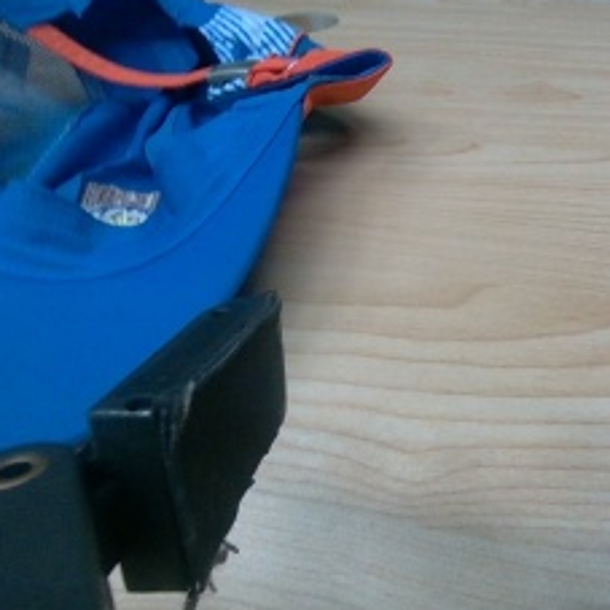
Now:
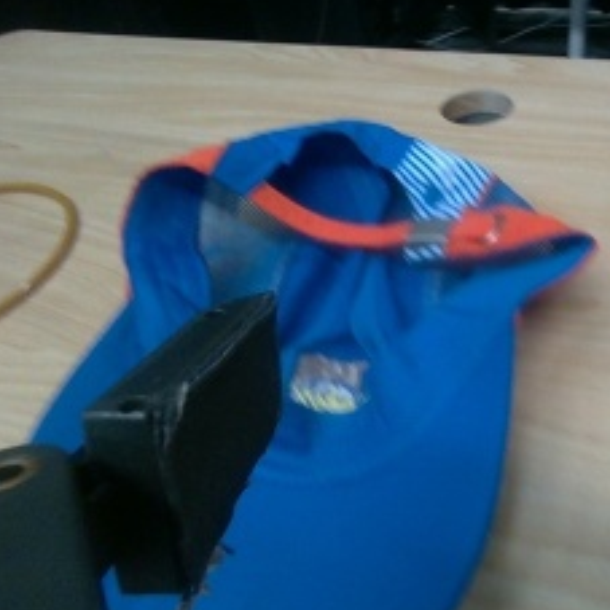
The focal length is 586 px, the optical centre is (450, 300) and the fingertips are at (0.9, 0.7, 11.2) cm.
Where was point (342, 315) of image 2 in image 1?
[139, 152]
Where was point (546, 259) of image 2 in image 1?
[343, 75]
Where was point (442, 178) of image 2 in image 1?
[250, 35]
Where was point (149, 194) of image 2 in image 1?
out of view
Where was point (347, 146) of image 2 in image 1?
[150, 8]
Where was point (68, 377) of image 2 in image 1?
out of view
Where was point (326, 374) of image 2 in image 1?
[119, 202]
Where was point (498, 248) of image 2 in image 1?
[297, 73]
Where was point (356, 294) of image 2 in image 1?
[153, 132]
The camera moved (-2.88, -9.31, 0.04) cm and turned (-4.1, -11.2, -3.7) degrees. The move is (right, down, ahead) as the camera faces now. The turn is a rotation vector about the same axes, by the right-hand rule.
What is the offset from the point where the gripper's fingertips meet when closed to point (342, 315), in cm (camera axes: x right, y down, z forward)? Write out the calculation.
Match in image 1: (139, 152)
Lens distortion: small
Corrected for the turn = (139, 152) rotated by (4.1, 11.2, 3.7) degrees = (279, 105)
Disparity in y = 105 - 315 = -210 px
Pixels from centre = 105 - 300 = -195 px
Depth = (focal length * move down - pixels from centre * move ahead) / disparity = (586 * (-9.31) - (-195) * 0.04) / (-210) = (-5455.66 - (-7.8)) / (-210) = -5447.86 / (-210) = 25.9 cm
Right of the camera = (x - centre x) * depth / focal length = (342 - 450) * 25.9 / 586 = -4.8 cm
Down from the camera = (y - centre y) * depth / focal length = (315 - 300) * 25.9 / 586 = 0.7 cm
Offset = (right, down, depth) - fingertips = (-4.8, 0.7, 25.9) - (0.9, 0.7, 11.2) = (-5.7, 0.0, 14.7) cm
Would the fingertips close on that exact spot? no
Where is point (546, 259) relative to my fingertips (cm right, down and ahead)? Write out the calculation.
Match in image 1: (343, 75)
Lens distortion: small
Corrected for the turn = (343, 75) rotated by (4.1, 11.2, 3.7) degrees = (473, 26)
Disparity in y = 26 - 259 = -233 px
Pixels from centre = 26 - 300 = -274 px
Depth = (focal length * move down - pixels from centre * move ahead) / disparity = (586 * (-9.31) - (-274) * 0.04) / (-233) = (-5455.66 - (-10.96)) / (-233) = -5444.7 / (-233) = 23.4 cm
Right of the camera = (x - centre x) * depth / focal length = (546 - 450) * 23.4 / 586 = 3.8 cm
Down from the camera = (y - centre y) * depth / focal length = (259 - 300) * 23.4 / 586 = -1.6 cm
Offset = (right, down, depth) - fingertips = (3.8, -1.6, 23.4) - (0.9, 0.7, 11.2) = (2.9, -2.3, 12.2) cm
Would the fingertips close on that exact spot? no
